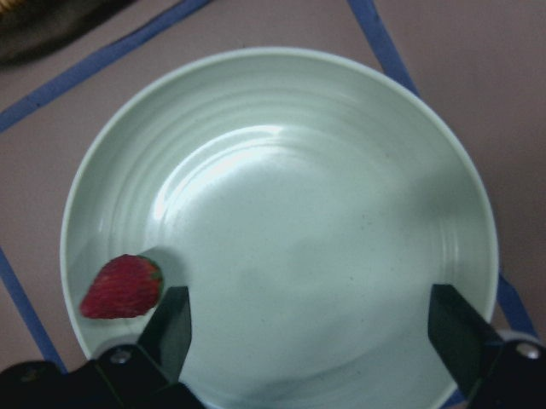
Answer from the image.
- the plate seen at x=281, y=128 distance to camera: 19.0 cm
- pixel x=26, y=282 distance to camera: 22.7 cm
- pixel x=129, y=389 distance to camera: 8.9 cm
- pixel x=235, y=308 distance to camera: 20.4 cm
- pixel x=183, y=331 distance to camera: 13.7 cm
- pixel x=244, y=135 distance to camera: 19.3 cm
